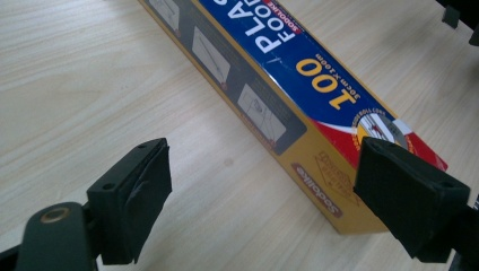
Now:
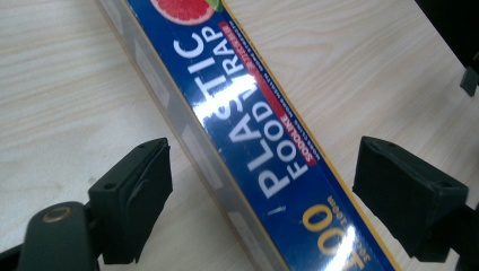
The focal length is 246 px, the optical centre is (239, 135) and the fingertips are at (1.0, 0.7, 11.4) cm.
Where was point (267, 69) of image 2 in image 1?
out of view
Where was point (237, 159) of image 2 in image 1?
[236, 29]
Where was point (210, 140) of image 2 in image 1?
[213, 17]
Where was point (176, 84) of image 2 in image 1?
out of view
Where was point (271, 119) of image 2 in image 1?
[260, 4]
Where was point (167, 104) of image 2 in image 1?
[178, 23]
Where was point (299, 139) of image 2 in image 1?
[285, 17]
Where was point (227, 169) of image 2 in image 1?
[228, 34]
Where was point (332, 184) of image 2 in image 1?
[318, 47]
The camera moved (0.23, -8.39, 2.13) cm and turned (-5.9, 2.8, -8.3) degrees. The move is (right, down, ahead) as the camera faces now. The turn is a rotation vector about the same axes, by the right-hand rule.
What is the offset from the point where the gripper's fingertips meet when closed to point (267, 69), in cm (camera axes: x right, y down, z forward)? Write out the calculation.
Match in image 1: out of view, so can't triangulate
Depth ~ 12.8 cm
Right of the camera = (x - centre x) * depth / focal length = (267 - 239) * 12.8 / 246 = 1.5 cm
Down from the camera = (y - centre y) * depth / focal length = (69 - 135) * 12.8 / 246 = -3.4 cm
Offset = (right, down, depth) - fingertips = (1.5, -3.4, 12.8) - (1.0, 0.7, 11.4) = (0.5, -4.1, 1.4) cm
Would the fingertips close on that exact spot? no
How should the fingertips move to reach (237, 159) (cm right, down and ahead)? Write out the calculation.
Match in image 1: (236, 29)
Lens distortion: small
With the camera's turn undone = (236, 29) rotated by (5.9, -2.8, 8.3) degrees = (242, -3)
Parallax in y = -3 - 159 = -162 px
Pixels from centre = -3 - 135 = -138 px
Depth = (focal length * move down - pixels from centre * move ahead) / parallax = (246 * (-8.39) - (-138) * 2.13) / (-162) = (-2063.94 - (-293.94)) / (-162) = -1770 / (-162) = 10.9 cm
Right of the camera = (x - centre x) * depth / focal length = (237 - 239) * 10.9 / 246 = -0.1 cm
Down from the camera = (y - centre y) * depth / focal length = (159 - 135) * 10.9 / 246 = 1.1 cm
Offset = (right, down, depth) - fingertips = (-0.1, 1.1, 10.9) - (1.0, 0.7, 11.4) = (-1.1, 0.4, -0.5) cm
Would the fingertips close on that exact spot? yes
